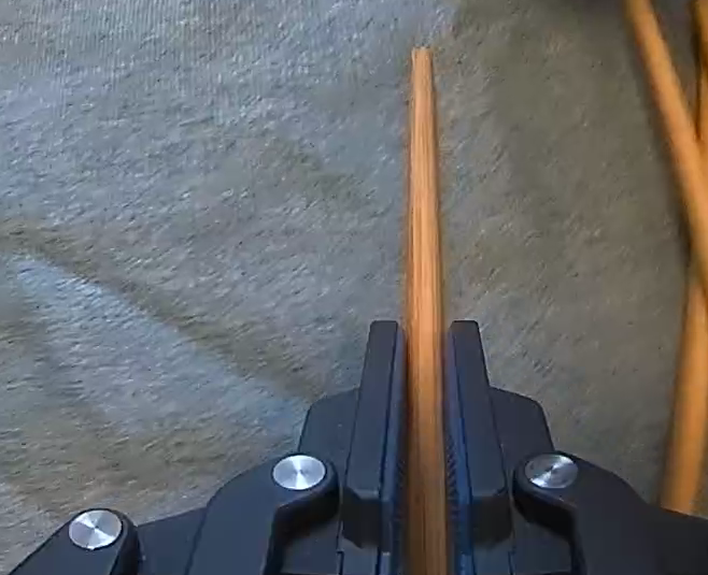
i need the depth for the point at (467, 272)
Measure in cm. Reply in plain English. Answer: Approximately 13.5 cm.
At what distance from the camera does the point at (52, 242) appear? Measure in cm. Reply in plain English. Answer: The point at (52, 242) sits about 13.5 cm away.
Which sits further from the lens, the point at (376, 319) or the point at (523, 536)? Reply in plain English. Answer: Looks like the point at (376, 319).
